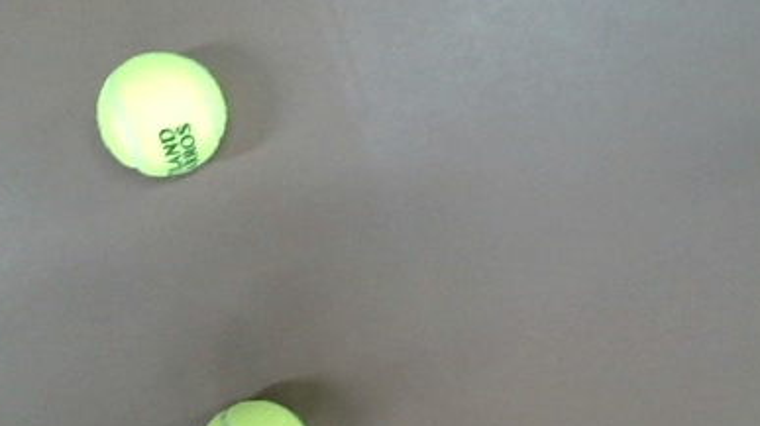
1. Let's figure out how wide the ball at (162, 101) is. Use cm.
6.6
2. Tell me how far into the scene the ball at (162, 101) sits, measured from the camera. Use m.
0.386
